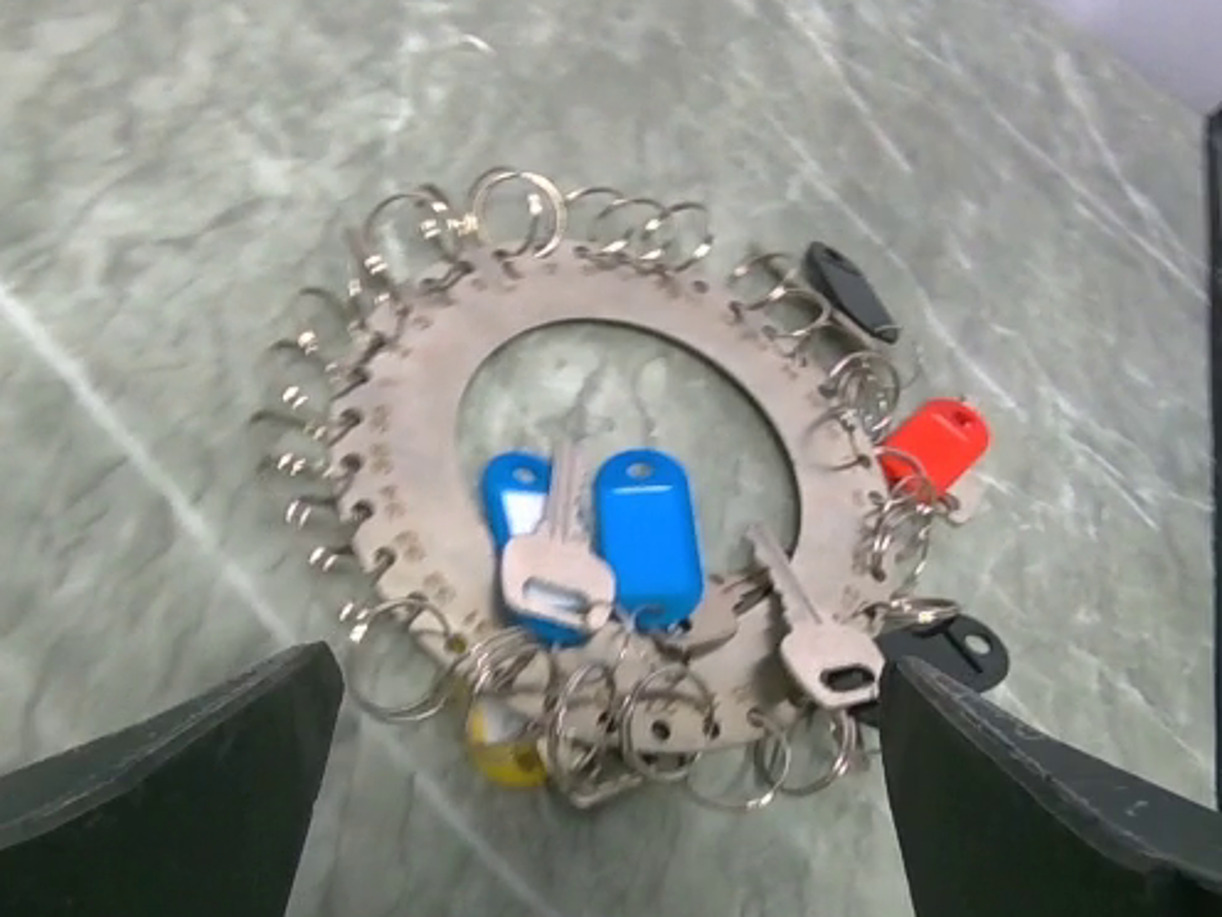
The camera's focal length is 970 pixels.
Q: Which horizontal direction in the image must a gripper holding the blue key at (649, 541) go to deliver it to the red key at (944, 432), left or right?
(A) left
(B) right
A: (B)
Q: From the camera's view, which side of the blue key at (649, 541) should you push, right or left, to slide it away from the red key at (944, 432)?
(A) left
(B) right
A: (B)
